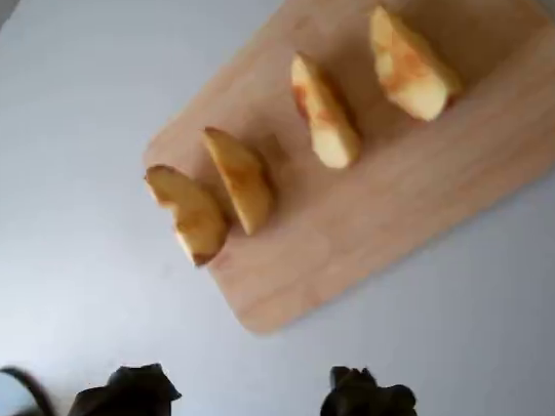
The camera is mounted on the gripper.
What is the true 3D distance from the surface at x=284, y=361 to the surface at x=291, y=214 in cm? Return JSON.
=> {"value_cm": 10.3}
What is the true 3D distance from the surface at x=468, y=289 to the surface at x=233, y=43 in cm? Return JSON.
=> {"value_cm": 20.9}
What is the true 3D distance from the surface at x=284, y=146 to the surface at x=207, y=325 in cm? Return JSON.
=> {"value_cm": 14.5}
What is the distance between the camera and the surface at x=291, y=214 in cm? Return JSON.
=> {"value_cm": 23.3}
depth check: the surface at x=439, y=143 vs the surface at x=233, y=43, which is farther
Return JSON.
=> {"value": "surface at x=233, y=43"}
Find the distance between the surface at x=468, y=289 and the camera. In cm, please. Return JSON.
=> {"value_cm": 20.1}
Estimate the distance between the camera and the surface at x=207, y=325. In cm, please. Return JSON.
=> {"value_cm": 26.2}
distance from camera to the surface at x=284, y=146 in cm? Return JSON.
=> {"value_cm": 23.4}
